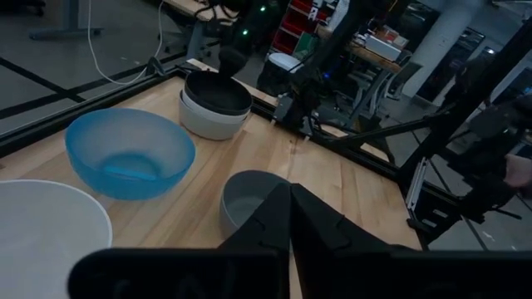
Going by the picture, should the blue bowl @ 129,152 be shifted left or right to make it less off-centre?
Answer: right
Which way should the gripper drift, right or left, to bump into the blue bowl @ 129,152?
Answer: left
